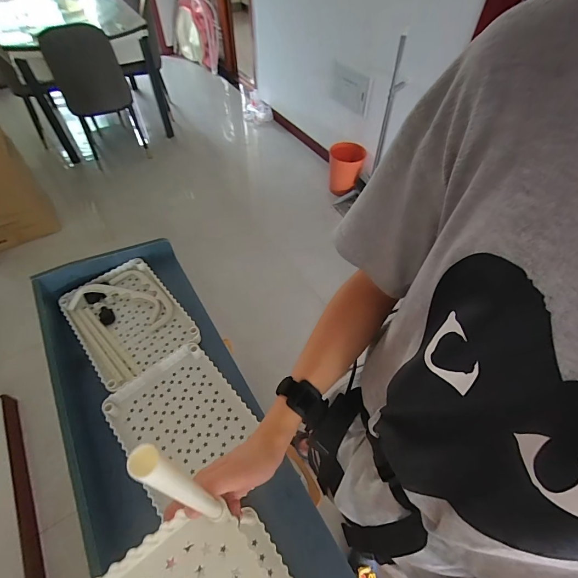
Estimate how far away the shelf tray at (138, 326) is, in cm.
72.8
